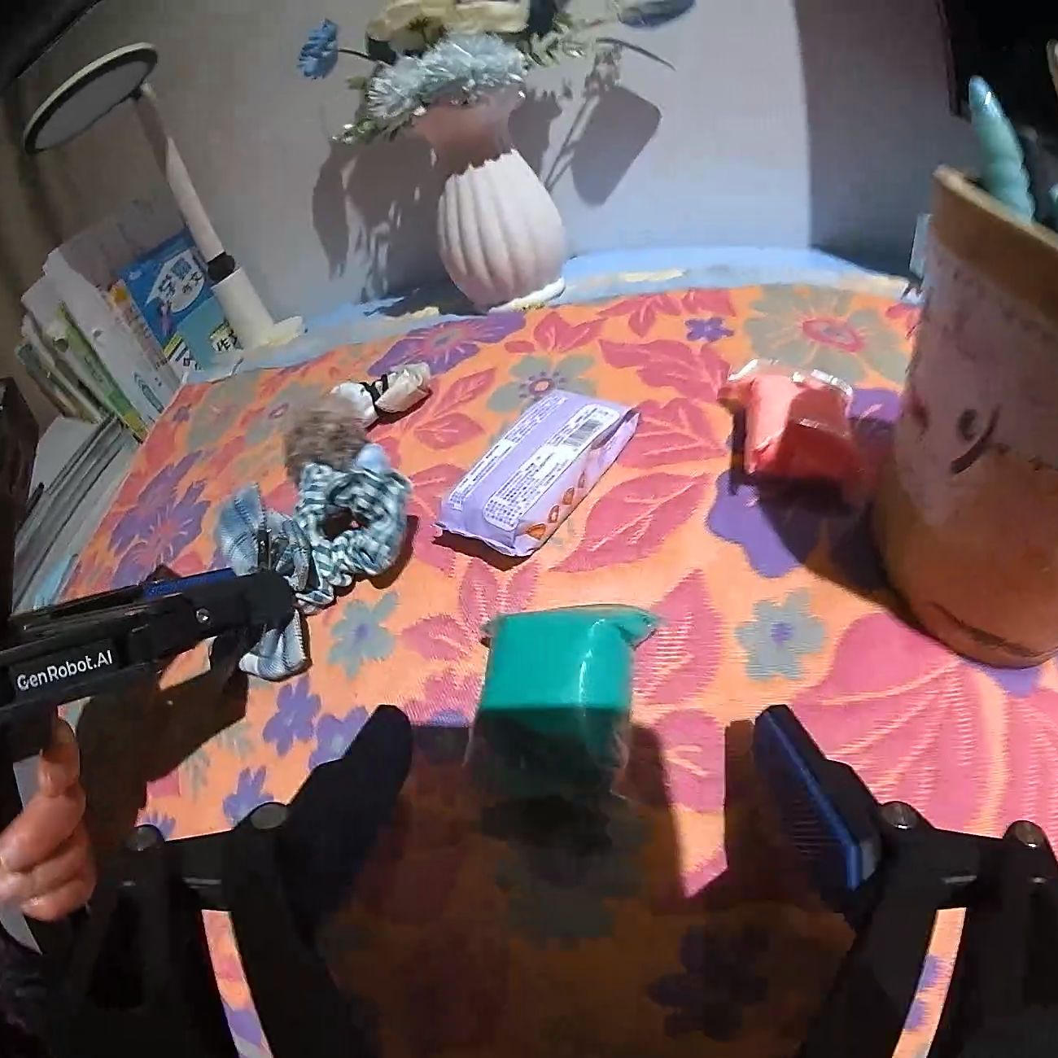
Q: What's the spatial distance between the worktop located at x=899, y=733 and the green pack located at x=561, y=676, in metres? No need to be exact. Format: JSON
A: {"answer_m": 0.09}
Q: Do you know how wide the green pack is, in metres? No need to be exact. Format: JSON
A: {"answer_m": 0.04}
